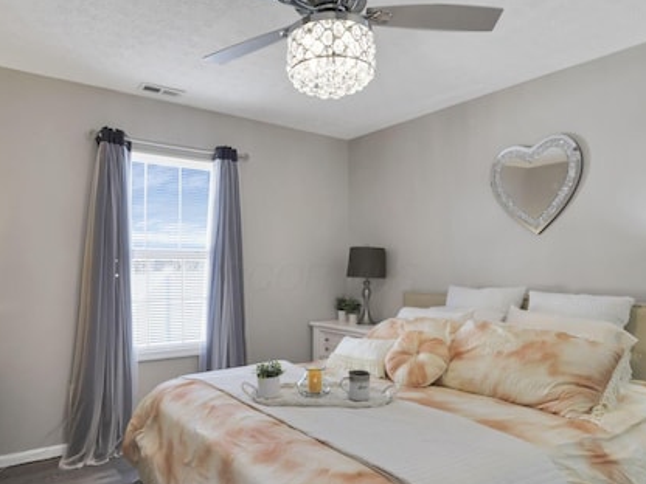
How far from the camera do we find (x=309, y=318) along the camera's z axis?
4.51m

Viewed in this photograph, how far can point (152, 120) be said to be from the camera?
369 cm

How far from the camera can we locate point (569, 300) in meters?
2.86

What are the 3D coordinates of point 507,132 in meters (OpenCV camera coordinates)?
(1.30, -0.76, 3.47)

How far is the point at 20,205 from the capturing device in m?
3.16

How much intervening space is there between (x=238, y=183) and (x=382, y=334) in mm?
1811

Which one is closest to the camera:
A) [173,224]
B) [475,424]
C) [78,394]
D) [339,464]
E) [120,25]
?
[339,464]

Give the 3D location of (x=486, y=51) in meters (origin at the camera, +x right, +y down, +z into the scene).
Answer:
(0.95, -1.10, 2.89)

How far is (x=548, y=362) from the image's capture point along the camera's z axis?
7.26 ft

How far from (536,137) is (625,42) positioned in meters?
0.70

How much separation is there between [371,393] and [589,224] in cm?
179

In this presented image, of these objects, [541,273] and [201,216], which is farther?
[201,216]

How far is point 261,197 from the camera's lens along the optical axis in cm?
424

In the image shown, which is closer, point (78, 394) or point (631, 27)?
point (631, 27)

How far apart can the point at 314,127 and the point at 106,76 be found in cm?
182

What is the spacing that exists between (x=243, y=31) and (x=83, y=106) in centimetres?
148

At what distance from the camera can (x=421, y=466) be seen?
148cm

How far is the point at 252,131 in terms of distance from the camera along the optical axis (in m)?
4.21

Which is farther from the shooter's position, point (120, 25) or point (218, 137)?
point (218, 137)

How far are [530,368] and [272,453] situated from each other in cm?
130

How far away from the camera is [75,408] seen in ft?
10.4

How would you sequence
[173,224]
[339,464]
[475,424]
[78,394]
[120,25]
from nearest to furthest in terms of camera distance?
1. [339,464]
2. [475,424]
3. [120,25]
4. [78,394]
5. [173,224]

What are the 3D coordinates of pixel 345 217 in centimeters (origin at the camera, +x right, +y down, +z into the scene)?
(22, -23, 480)
